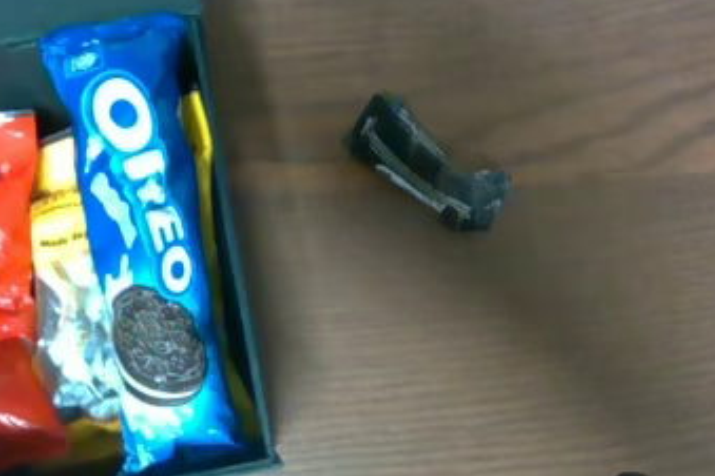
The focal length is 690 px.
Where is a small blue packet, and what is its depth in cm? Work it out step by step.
Location: (110, 60)
Edges: (111, 24), (181, 467)
Apparent size = √((181 - 111)² + (467 - 24)²) = 448 px
True size ≈ 17.2 cm
Distance from the camera = focal length · true size / apparent size = 690 · 17.2 / 448 = 26.5 cm
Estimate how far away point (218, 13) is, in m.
0.36
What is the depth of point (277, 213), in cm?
34.4
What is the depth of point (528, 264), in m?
0.34
